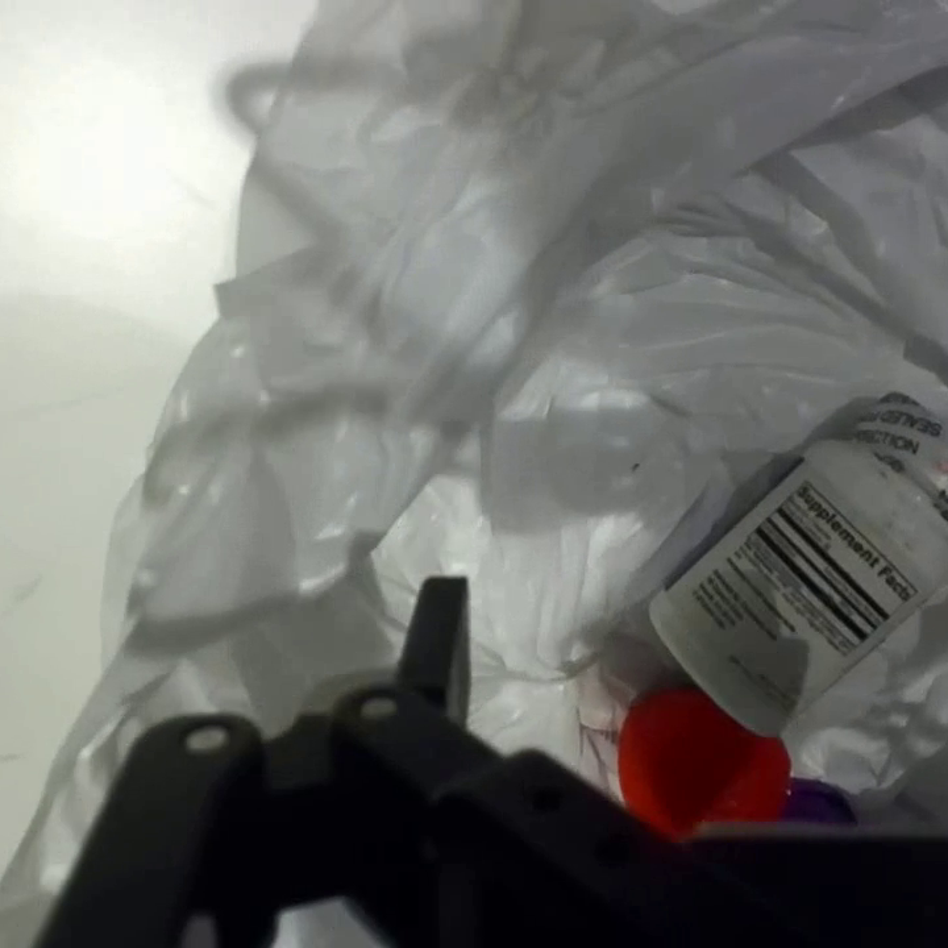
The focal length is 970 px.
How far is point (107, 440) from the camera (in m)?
0.237
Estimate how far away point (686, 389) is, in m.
0.247
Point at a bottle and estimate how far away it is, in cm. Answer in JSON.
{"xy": [828, 564], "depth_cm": 22.3}
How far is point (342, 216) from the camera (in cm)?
22.6
